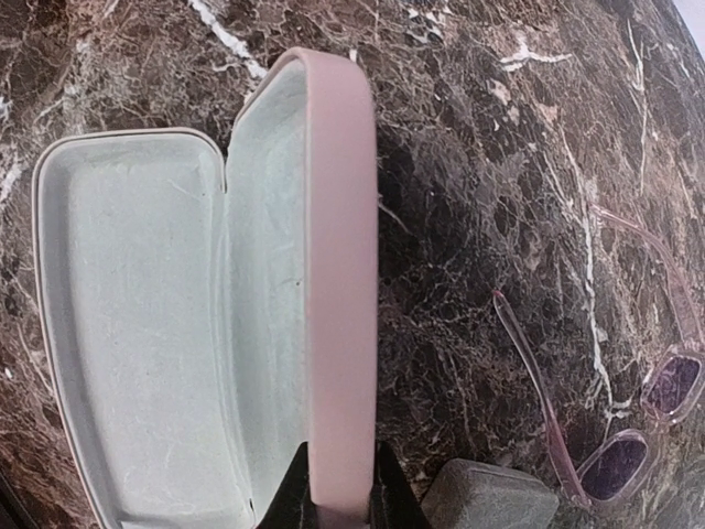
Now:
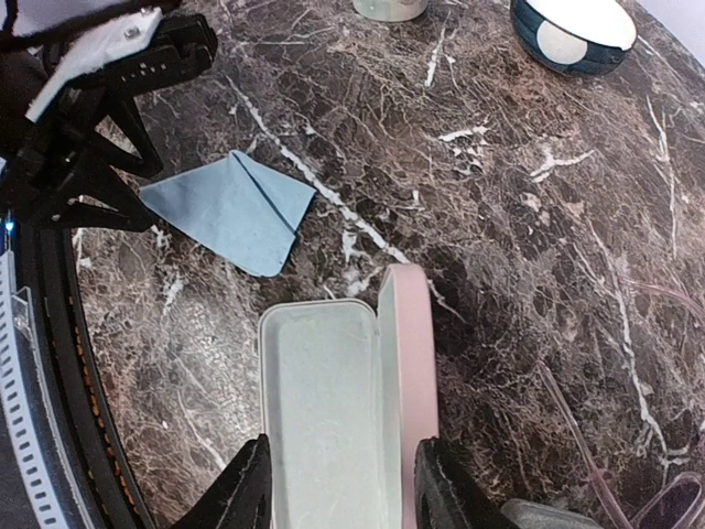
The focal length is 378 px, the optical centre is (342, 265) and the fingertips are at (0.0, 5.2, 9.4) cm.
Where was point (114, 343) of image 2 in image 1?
out of view
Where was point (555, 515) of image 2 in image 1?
[508, 482]
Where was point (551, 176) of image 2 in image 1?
[524, 69]
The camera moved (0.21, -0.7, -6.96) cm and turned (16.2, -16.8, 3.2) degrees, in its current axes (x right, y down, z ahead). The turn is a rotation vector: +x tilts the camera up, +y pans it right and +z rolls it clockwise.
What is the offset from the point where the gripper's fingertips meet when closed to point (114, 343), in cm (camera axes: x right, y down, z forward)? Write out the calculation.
Same point in image 1: out of view, so can't triangulate
Depth ≈ 23.3 cm
Right of the camera ≈ -16.3 cm
Down from the camera ≈ 5.6 cm
From the fingertips = (right, down, depth) - fingertips = (-16.3, 5.6, 23.3) - (0.0, 5.2, 9.4) = (-16.3, 0.4, 13.9) cm
Between the fingers? no
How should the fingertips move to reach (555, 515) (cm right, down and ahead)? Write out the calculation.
Same point in image 1: (508, 482)
Lens distortion: too large to triangulate
Depth ≈ 15.3 cm
Right of the camera ≈ 11.7 cm
Down from the camera ≈ 13.7 cm
From the fingertips = (right, down, depth) - fingertips = (11.7, 13.7, 15.3) - (0.0, 5.2, 9.4) = (11.7, 8.5, 5.9) cm
Between the fingers? no
